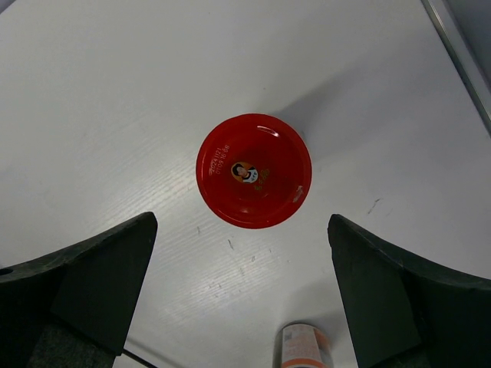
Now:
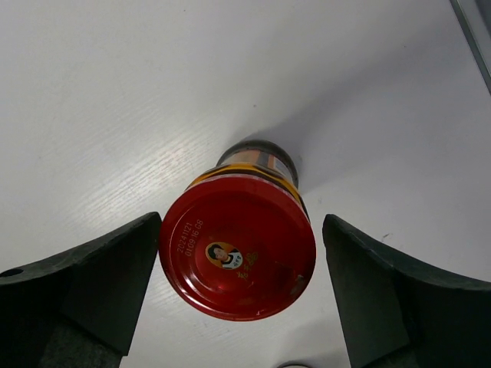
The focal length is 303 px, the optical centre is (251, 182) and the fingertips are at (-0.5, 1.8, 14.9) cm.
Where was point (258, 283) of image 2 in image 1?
[269, 194]
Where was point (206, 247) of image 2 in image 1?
[231, 166]
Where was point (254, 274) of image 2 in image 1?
[266, 187]
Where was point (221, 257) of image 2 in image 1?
[242, 174]
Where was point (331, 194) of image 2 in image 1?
[330, 165]
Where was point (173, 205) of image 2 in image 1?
[206, 135]
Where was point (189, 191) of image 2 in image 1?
[219, 125]
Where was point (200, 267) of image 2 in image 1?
[226, 183]
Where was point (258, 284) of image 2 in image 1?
[269, 196]
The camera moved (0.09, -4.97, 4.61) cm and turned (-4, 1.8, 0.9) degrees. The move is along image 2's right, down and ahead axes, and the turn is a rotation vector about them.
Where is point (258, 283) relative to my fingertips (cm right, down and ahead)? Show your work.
Same point in image 1: (269, 194)
Lens distortion: small
With the camera's turn undone = (269, 194) rotated by (4, -1.8, -0.9) degrees = (259, 173)
Disparity in y = 173 - 283 = -110 px
Pixels from centre = 173 - 182 = -9 px
Depth = (focal length × move down - pixels from centre × move ahead) / disparity = (303 × (-4.97) - (-9) × 4.61) / (-110) = (-1505.91 - (-41.49)) / (-110) = -1464.42 / (-110) = 13.3 cm
Right of the camera = (x - centre x) × depth / focal length = (258 - 251) × 13.3 / 303 = 0.3 cm
Down from the camera = (y - centre y) × depth / focal length = (283 - 182) × 13.3 / 303 = 4.4 cm
From the fingertips = (right, down, depth) - fingertips = (0.3, 4.4, 13.3) - (-0.5, 1.8, 14.9) = (0.8, 2.6, -1.6) cm
Would closing now pinch that exact spot? maybe
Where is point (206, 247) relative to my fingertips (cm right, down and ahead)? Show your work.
Same point in image 1: (231, 166)
Lens distortion: small
With the camera's turn undone = (231, 166) rotated by (4, -1.8, -0.9) degrees = (221, 145)
Disparity in y = 145 - 247 = -102 px
Pixels from centre = 145 - 182 = -37 px
Depth = (focal length × move down - pixels from centre × move ahead) / disparity = (303 × (-4.97) - (-37) × 4.61) / (-102) = (-1505.91 - (-170.57)) / (-102) = -1335.34 / (-102) = 13.1 cm
Right of the camera = (x - centre x) × depth / focal length = (206 - 251) × 13.1 / 303 = -1.9 cm
Down from the camera = (y - centre y) × depth / focal length = (247 - 182) × 13.1 / 303 = 2.8 cm
From the fingertips = (right, down, depth) - fingertips = (-1.9, 2.8, 13.1) - (-0.5, 1.8, 14.9) = (-1.4, 1.0, -1.8) cm
Would closing now pinch that exact spot? yes
